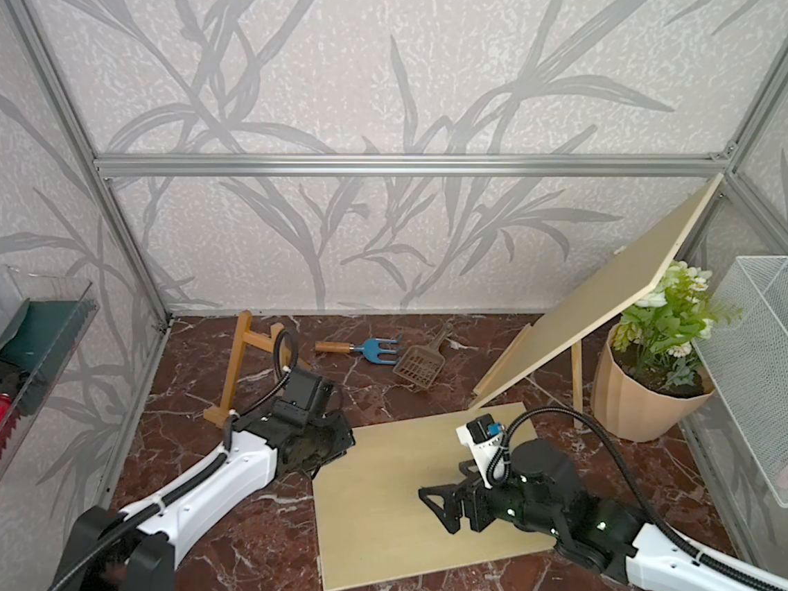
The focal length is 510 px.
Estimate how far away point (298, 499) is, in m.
0.934
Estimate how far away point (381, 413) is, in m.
1.052
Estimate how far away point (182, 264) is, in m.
1.154
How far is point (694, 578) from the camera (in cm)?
50.1
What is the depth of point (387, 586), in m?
0.836
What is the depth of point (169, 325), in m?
1.236
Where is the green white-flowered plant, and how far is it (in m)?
(667, 328), 0.840 m
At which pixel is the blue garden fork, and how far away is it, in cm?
(372, 348), 116.0 cm
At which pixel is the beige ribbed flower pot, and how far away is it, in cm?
(639, 393), 86.9 cm
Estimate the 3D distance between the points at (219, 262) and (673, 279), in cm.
91.0
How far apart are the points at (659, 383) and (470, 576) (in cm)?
49.9
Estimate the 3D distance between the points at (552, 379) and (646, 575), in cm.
61.0
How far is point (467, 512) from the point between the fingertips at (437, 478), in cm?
9.6
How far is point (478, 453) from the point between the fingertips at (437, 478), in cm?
10.7
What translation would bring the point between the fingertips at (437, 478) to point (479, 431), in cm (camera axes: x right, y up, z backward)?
4.5, 8.6, 9.6
